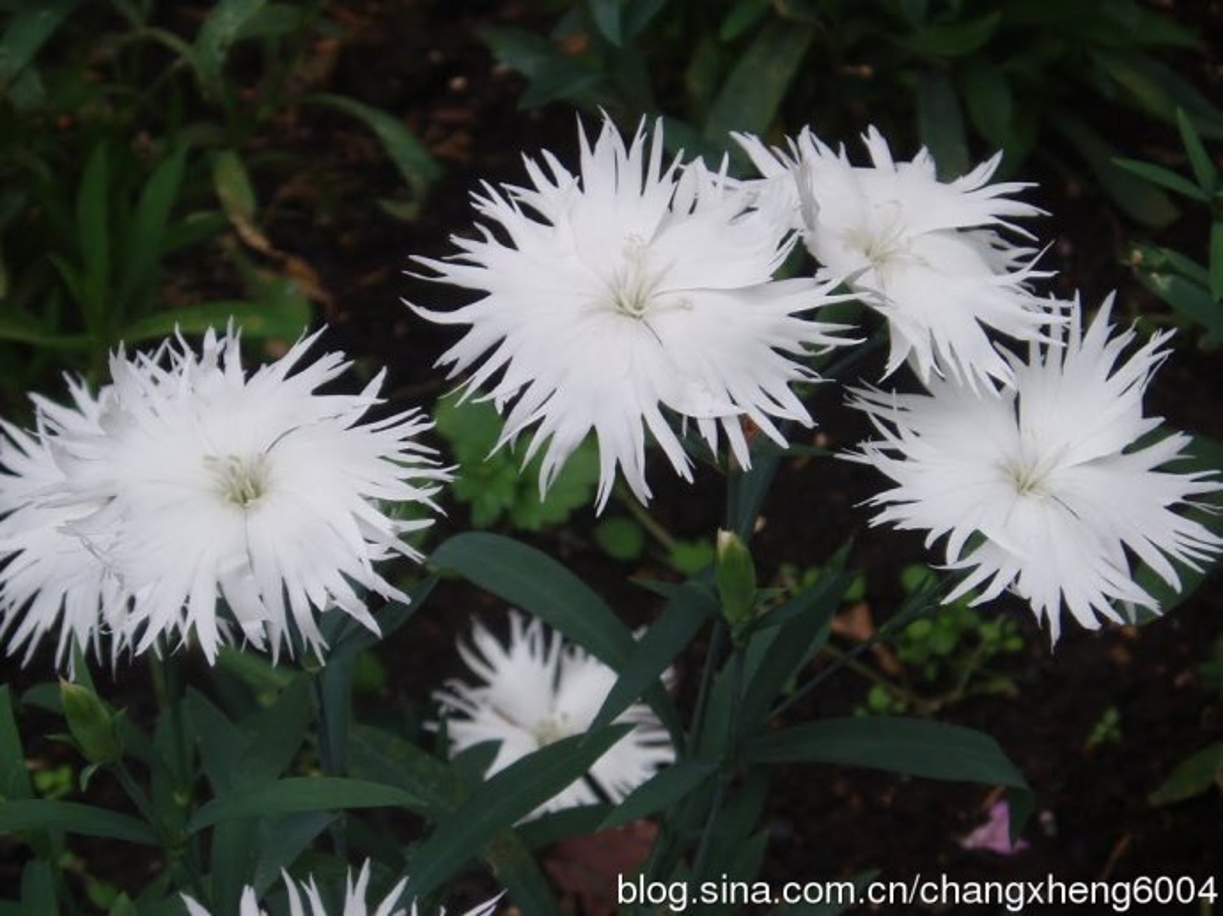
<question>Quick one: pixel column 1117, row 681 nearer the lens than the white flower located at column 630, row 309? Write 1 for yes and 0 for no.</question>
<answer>0</answer>
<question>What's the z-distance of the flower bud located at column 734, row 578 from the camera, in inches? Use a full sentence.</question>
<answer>The flower bud located at column 734, row 578 has a depth from the camera of 8.4 inches.</answer>
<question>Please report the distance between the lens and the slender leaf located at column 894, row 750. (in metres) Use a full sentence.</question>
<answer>The distance from the camera to the slender leaf located at column 894, row 750 is 0.238 metres.</answer>
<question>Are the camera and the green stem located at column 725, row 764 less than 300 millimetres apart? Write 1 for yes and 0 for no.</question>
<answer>1</answer>
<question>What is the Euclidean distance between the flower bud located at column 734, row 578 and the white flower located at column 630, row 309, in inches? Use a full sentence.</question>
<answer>The real-world distance between the flower bud located at column 734, row 578 and the white flower located at column 630, row 309 is approximately 1.2 inches.</answer>
